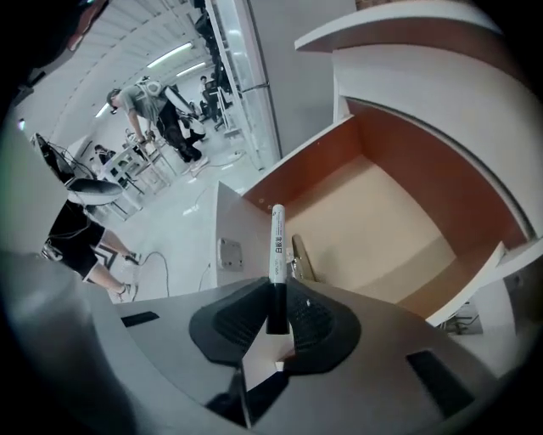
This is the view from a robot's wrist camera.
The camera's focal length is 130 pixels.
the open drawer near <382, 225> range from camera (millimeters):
176
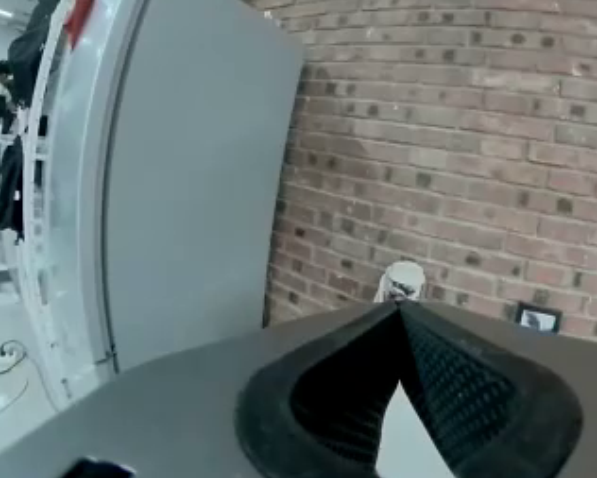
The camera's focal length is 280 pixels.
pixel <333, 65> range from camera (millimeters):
770
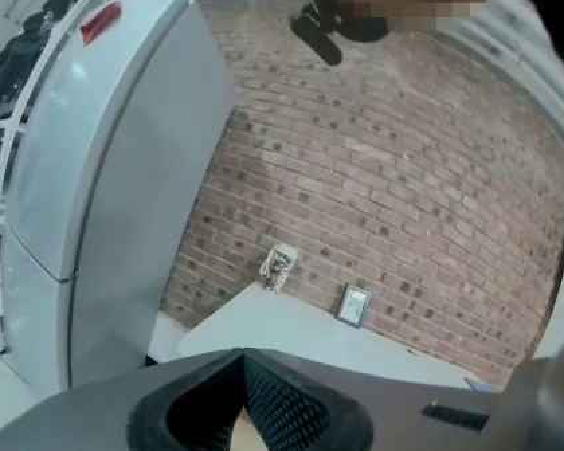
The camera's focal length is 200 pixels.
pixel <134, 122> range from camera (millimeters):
385
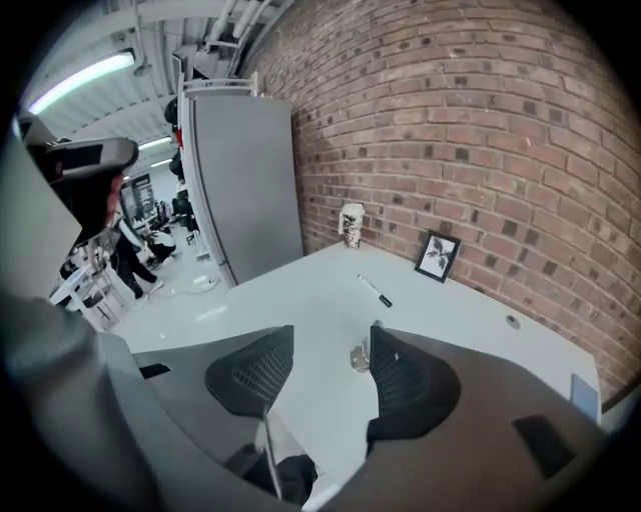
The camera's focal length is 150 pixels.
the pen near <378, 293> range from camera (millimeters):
398
